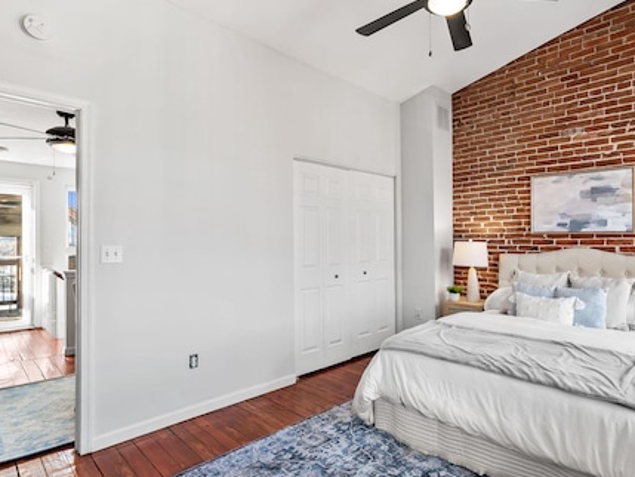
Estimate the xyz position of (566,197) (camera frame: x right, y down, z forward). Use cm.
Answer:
(243, -40, 370)

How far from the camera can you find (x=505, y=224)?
4.24 meters

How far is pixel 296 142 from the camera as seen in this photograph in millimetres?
3815

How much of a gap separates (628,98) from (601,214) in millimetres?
1048

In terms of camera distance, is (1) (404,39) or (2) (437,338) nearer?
(2) (437,338)

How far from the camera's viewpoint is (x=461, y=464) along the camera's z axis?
7.30ft

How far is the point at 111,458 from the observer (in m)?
2.67

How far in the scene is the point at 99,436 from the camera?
2.80m

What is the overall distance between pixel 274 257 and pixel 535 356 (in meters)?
2.24

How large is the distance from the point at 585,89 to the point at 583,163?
704mm

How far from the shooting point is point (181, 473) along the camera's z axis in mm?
2433

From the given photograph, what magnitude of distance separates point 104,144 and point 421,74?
9.99 ft

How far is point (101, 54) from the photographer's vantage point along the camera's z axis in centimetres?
283

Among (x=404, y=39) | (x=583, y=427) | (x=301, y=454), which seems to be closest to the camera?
(x=583, y=427)

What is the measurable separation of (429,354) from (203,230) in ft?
6.20

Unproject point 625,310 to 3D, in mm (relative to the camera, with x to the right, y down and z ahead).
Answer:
(2376, 555, 2853)

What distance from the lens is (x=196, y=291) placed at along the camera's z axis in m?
3.21

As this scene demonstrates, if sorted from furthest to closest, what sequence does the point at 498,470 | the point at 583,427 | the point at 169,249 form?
the point at 169,249 > the point at 498,470 > the point at 583,427

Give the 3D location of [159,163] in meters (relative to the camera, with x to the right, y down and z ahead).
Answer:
(-1.06, -0.51, 3.04)

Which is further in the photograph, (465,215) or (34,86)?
(465,215)

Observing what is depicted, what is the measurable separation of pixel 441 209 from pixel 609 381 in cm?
301

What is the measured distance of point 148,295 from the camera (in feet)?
9.84

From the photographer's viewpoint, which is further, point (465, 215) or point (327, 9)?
point (465, 215)
